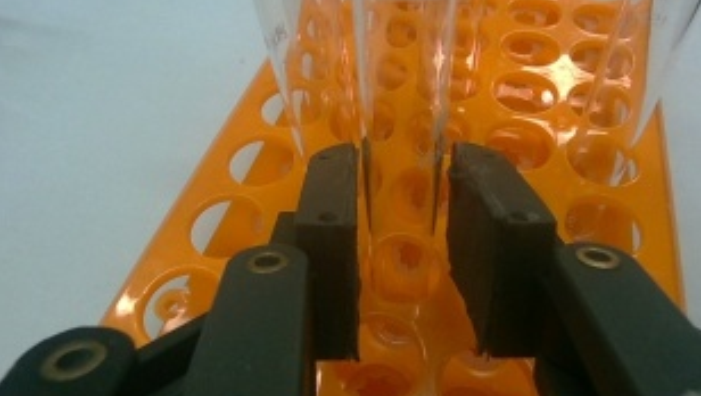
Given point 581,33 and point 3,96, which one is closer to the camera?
point 581,33

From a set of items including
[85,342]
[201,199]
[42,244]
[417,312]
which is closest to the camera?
[85,342]

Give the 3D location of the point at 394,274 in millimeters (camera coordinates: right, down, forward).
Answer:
(9, 15, 99)

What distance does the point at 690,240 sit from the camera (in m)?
0.171

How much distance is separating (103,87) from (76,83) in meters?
0.016

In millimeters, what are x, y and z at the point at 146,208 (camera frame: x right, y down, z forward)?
(-77, 4, 191)

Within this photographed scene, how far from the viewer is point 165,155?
0.683 feet

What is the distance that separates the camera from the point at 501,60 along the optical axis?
0.158 metres

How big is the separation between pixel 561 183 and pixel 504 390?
0.194ft

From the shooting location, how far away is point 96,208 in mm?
193

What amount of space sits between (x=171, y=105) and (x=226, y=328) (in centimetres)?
18.9

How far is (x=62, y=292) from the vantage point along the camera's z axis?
6.75 inches

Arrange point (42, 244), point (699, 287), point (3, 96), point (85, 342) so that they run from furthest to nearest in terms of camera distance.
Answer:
1. point (3, 96)
2. point (42, 244)
3. point (699, 287)
4. point (85, 342)

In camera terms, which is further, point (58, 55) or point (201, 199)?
point (58, 55)

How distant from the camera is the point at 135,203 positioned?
7.61 inches

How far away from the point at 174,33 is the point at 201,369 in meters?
0.246

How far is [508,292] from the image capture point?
76 millimetres

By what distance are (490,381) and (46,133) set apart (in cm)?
21.6

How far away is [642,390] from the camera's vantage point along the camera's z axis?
0.160 feet

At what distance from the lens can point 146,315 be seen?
107mm

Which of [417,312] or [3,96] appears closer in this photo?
[417,312]

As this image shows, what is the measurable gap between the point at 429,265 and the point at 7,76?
249 mm

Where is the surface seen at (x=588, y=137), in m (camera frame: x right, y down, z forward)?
(0.067, -0.017, 0.136)
